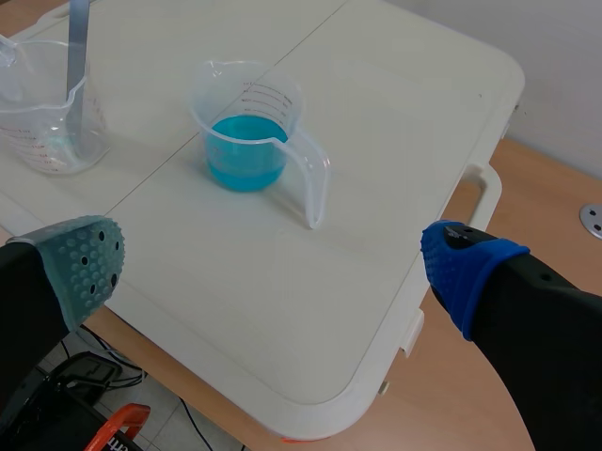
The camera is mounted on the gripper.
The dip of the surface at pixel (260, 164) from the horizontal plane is 86 degrees.
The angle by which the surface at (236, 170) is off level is 88 degrees.
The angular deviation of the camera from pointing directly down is 29 degrees.
